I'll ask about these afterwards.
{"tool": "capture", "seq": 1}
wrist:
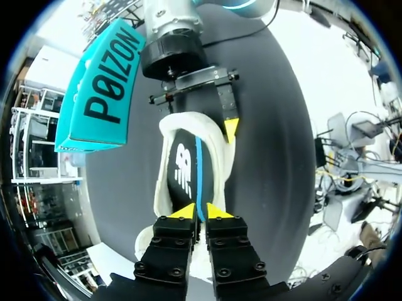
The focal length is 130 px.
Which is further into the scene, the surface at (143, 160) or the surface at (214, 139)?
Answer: surface at (143, 160)
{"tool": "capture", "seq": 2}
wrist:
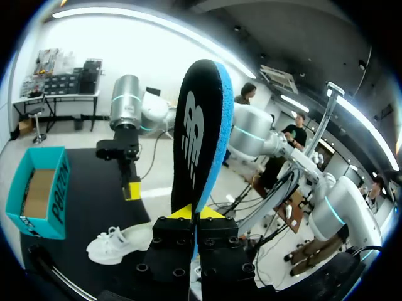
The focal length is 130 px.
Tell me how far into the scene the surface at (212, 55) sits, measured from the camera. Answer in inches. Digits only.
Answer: 111.3
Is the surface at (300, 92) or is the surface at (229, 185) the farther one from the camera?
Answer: surface at (300, 92)
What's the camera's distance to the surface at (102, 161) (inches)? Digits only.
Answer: 25.4
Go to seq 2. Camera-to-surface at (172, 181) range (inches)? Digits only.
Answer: 74.6
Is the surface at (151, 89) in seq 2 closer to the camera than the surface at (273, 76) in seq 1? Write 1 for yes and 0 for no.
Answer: 0
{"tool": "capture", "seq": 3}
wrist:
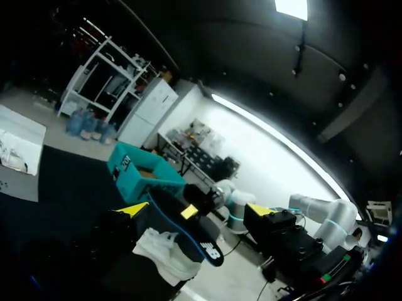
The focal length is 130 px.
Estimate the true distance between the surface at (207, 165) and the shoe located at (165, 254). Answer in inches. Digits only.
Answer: 108.4
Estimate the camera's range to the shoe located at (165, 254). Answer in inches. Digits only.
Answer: 11.5
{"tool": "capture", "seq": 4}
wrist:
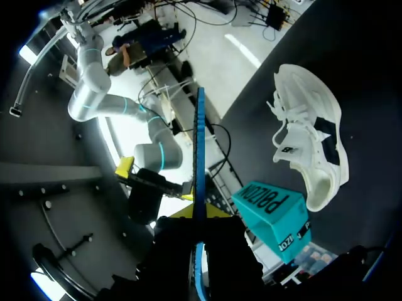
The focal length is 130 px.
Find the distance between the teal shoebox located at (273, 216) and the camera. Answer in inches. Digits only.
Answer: 13.6
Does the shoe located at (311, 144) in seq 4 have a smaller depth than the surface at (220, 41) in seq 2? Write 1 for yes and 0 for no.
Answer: 1
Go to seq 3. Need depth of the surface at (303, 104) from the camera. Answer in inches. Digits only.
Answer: 81.4
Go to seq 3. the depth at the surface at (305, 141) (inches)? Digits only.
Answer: 91.6
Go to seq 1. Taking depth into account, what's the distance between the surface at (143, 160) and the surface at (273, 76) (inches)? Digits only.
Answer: 12.7
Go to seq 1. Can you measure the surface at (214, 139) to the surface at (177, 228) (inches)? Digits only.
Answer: 3.9
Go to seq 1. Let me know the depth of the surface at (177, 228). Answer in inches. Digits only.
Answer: 3.0
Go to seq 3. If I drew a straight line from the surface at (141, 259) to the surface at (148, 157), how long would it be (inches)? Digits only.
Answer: 25.9
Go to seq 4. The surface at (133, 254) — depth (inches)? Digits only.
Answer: 83.0
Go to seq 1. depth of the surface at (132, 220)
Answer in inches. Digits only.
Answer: 11.3
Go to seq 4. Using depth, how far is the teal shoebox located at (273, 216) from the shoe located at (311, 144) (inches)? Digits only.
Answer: 11.8
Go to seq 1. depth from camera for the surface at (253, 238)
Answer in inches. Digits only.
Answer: 7.7
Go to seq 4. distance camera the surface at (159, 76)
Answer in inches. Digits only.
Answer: 126.7
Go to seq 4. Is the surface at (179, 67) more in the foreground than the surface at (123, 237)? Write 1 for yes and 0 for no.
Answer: 0
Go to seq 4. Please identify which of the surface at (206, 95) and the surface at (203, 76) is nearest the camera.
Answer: surface at (203, 76)
